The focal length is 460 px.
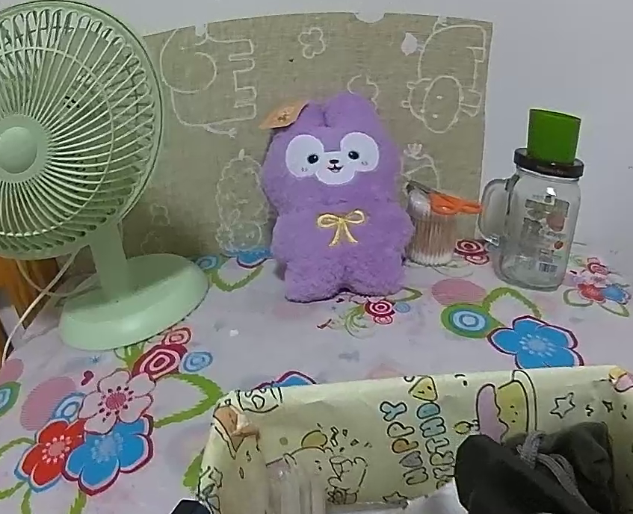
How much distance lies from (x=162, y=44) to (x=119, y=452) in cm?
42.3

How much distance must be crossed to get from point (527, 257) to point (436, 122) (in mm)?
193

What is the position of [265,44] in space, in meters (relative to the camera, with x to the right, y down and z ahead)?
(-0.060, -0.242, 0.476)

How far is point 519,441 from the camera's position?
0.19 metres

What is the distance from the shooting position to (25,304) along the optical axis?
53.5 cm

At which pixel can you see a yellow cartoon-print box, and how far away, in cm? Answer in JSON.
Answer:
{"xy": [363, 429], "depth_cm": 19.0}

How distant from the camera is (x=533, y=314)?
0.41m

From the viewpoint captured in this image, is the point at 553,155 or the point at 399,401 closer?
the point at 399,401

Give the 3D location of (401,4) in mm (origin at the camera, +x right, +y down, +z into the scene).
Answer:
(83, -292, 459)

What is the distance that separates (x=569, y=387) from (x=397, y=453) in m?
0.09

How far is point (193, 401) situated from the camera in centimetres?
32.9

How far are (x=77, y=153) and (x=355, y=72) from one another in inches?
12.26

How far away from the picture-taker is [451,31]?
1.548 ft

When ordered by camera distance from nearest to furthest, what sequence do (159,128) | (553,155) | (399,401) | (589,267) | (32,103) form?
(399,401), (32,103), (159,128), (553,155), (589,267)

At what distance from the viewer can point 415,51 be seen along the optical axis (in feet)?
1.58

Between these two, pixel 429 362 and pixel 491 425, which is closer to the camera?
pixel 491 425

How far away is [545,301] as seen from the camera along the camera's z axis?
0.42m

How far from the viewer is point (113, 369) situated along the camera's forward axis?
374 mm
